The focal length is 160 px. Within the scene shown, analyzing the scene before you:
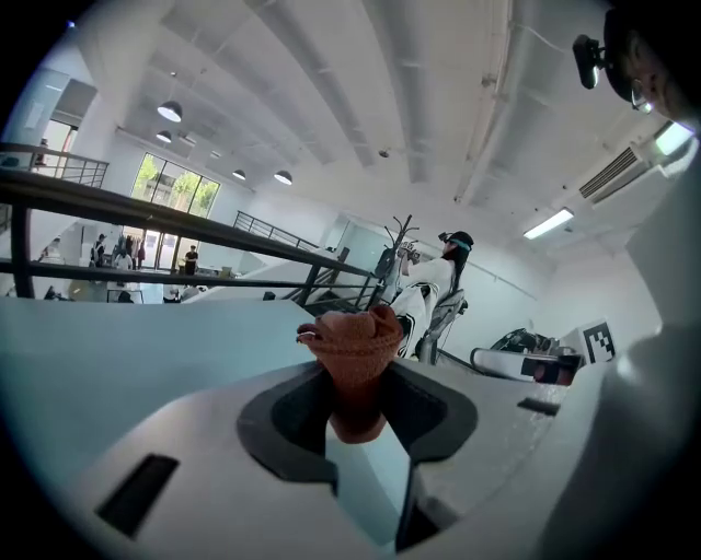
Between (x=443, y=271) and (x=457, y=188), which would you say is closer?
(x=443, y=271)

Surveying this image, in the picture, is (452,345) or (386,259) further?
(452,345)

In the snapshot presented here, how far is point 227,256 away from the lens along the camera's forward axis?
5384 mm

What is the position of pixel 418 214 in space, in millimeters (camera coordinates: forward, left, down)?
(3885, -1710, -1582)

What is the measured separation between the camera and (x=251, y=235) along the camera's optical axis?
0.646 meters

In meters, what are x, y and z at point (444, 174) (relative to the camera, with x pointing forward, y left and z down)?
(3.124, -2.107, -2.343)

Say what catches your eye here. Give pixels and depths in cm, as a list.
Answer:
- cloth (354, 356): 9.1 cm

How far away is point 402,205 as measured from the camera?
4.066 meters

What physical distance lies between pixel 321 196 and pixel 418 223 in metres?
3.149

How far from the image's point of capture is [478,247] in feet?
10.760

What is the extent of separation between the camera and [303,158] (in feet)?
15.556

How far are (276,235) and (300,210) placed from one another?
1.242m

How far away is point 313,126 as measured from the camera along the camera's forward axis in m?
3.152

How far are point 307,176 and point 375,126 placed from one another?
3.255 m

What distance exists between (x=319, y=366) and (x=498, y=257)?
456.2 cm

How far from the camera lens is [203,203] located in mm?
4767

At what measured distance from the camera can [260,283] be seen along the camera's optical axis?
81.4cm

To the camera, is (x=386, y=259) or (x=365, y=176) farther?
(x=365, y=176)
